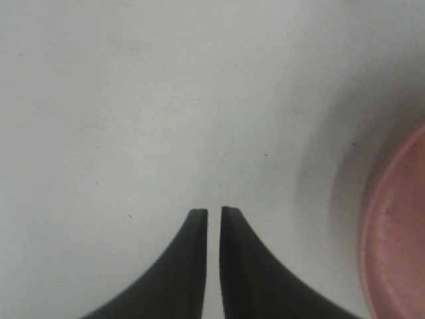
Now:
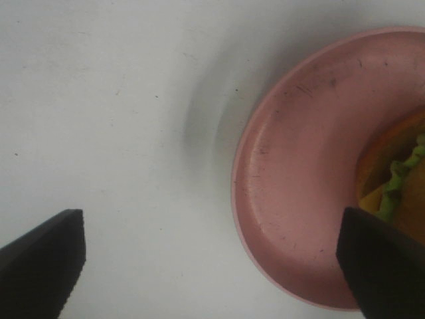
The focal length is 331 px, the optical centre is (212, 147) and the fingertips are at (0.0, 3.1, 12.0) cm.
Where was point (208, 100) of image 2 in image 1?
[321, 155]
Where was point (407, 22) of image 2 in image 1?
out of view
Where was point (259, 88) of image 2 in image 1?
[381, 141]
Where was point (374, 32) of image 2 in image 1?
out of view
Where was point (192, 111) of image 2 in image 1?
[305, 169]
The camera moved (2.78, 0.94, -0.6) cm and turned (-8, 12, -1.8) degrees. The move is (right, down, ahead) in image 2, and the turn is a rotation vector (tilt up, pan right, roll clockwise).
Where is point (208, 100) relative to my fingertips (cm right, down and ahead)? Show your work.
Same point in image 1: (321, 155)
Lens distortion: small
Without the rotation = (321, 155) rotated by (8, -12, 1.8) degrees = (249, 111)
Disparity in x = 249 - 208 = 41 px
Pixels from centre = 249 - 212 = 37 px
Depth = (focal length * move right - pixels from centre * move ahead) / disparity = (331 * 2.78 - 37 * (-0.6)) / 41 = (920.18 - (-22.2)) / 41 = 942.38 / 41 = 23.0 cm
Right of the camera = (x - centre x) * depth / focal length = (208 - 212) * 23.0 / 331 = -0.3 cm
Down from the camera = (y - centre y) * depth / focal length = (100 - 147) * 23.0 / 331 = -3.3 cm
Offset = (right, down, depth) - fingertips = (-0.3, -3.3, 23.0) - (0.0, 3.1, 12.0) = (-0.3, -6.4, 11.0) cm
Would the fingertips close on that exact spot? no
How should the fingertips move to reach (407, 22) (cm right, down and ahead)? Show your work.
Same point in image 1: out of view, so can't triangulate
Depth by eye ≈ 23.3 cm
Right of the camera ≈ 13.6 cm
Down from the camera ≈ -8.7 cm
Offset = (right, down, depth) - fingertips = (13.6, -8.7, 23.3) - (0.0, 3.1, 12.0) = (13.6, -11.8, 11.3) cm
Would the fingertips close on that exact spot? no
